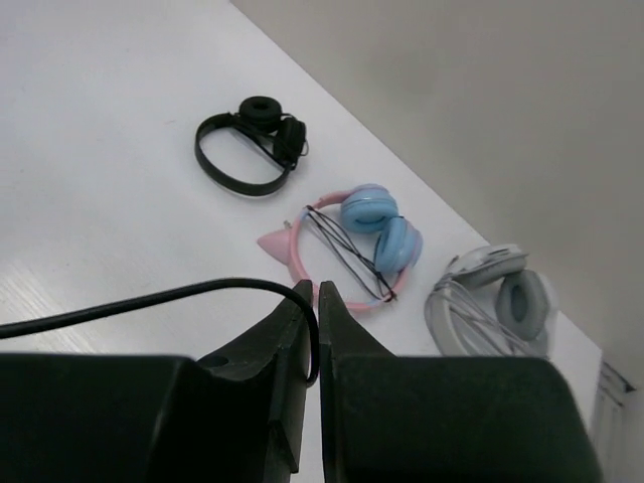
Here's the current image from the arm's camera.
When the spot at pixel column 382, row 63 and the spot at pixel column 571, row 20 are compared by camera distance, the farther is the spot at pixel column 382, row 63.
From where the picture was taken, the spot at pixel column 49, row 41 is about 560 mm away.
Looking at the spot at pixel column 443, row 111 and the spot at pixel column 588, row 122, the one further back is the spot at pixel column 443, row 111.
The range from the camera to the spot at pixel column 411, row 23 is 618 mm.
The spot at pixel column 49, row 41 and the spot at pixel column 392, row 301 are 620 mm apart.
